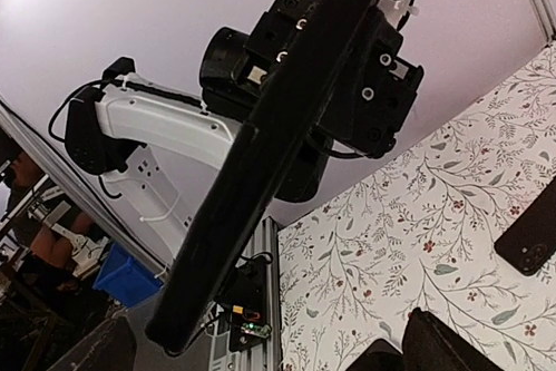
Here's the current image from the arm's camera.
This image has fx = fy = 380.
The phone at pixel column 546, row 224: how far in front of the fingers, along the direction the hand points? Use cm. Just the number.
21.4

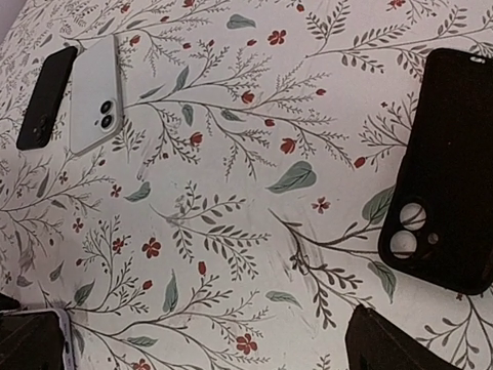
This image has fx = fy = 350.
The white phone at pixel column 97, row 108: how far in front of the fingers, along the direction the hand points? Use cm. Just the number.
27.7

